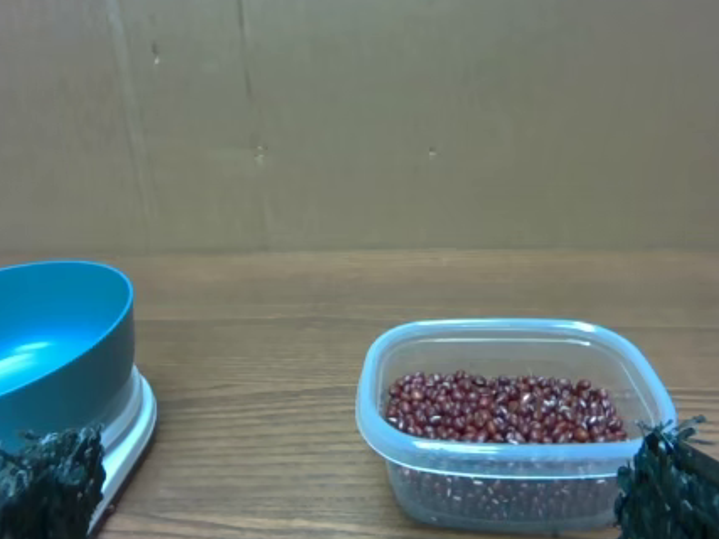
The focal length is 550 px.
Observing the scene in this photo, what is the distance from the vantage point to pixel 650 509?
90mm

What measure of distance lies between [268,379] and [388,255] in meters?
0.246

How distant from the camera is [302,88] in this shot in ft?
1.891

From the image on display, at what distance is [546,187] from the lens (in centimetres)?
59.5

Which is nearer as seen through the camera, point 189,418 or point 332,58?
point 189,418

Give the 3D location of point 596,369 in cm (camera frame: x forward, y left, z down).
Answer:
(32.9, -14.4, 6.1)

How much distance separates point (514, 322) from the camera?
0.345m

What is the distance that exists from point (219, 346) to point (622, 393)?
317 millimetres

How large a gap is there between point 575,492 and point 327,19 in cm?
47.8

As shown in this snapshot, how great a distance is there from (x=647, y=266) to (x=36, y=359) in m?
0.557

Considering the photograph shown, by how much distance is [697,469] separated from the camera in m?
0.079

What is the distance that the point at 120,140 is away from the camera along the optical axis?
622 millimetres

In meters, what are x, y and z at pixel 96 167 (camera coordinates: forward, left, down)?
(0.639, 0.306, -0.119)

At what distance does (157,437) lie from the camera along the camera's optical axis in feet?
1.234

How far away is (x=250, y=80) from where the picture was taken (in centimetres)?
57.8

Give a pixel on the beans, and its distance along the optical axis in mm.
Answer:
(502, 408), 310 mm

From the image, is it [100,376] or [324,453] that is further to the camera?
[324,453]

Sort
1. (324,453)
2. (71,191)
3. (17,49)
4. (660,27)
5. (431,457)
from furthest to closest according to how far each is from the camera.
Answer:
1. (71,191)
2. (17,49)
3. (660,27)
4. (324,453)
5. (431,457)
